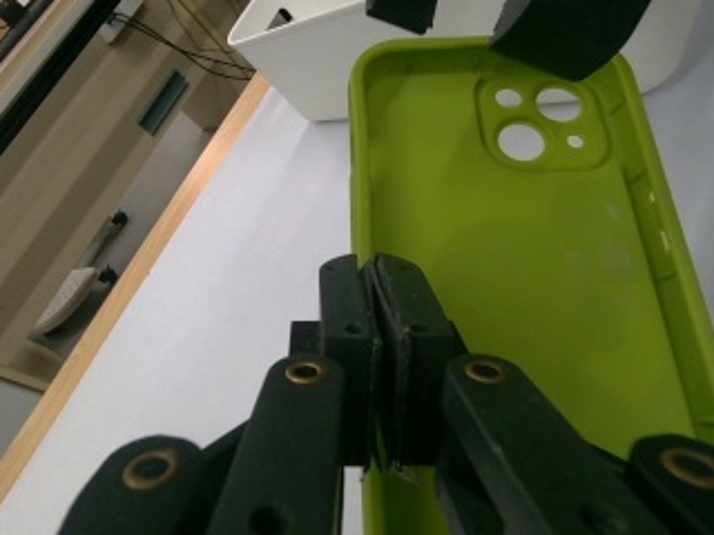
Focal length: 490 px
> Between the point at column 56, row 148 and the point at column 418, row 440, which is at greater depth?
point at column 56, row 148
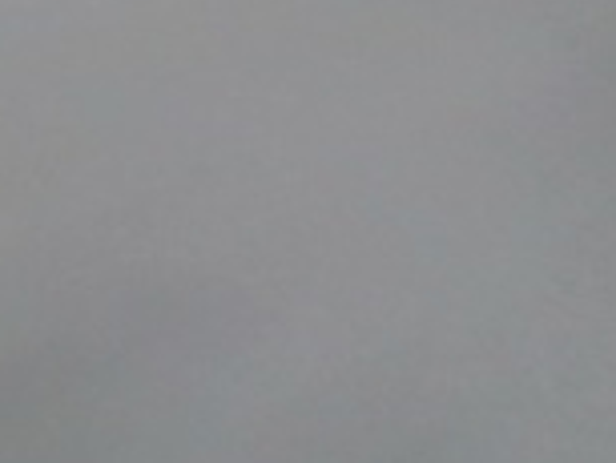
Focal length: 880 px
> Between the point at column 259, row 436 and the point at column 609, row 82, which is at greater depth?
point at column 609, row 82
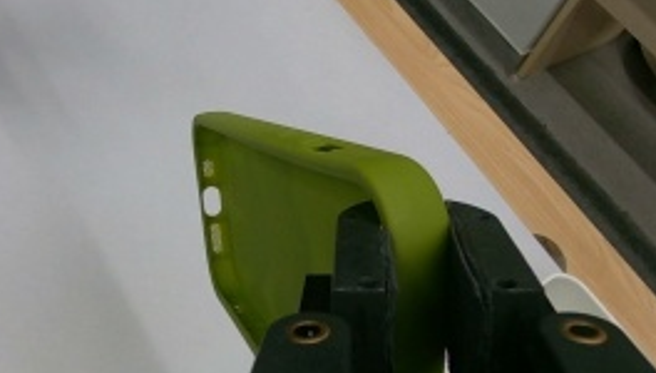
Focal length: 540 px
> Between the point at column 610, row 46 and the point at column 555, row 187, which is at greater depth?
point at column 610, row 46
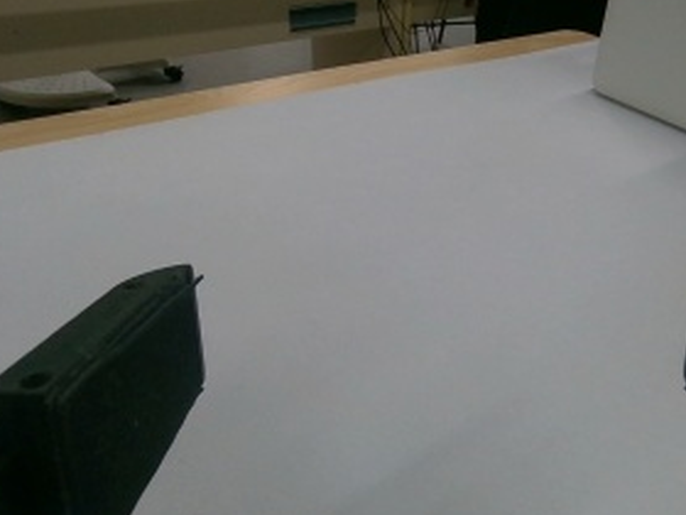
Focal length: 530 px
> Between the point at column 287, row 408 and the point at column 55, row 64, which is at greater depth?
point at column 55, row 64
